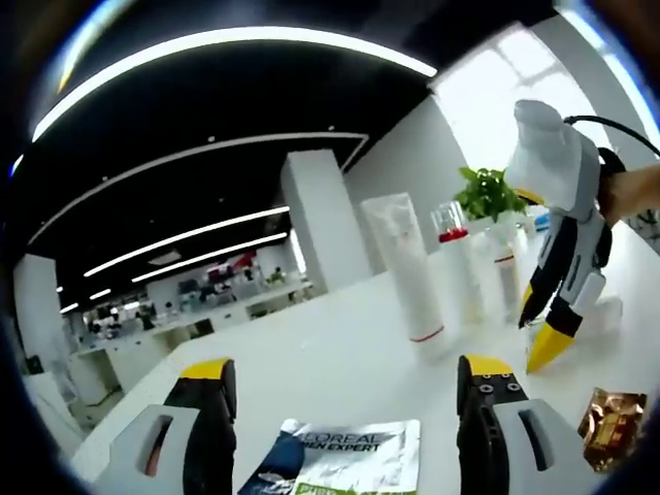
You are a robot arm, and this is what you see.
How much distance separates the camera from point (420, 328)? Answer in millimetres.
214 millimetres

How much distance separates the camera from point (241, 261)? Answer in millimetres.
4601 millimetres

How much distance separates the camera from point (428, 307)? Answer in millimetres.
214 millimetres

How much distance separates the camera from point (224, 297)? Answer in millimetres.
3339 millimetres

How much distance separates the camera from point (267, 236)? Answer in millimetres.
4883 millimetres

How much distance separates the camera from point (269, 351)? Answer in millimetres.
409 millimetres

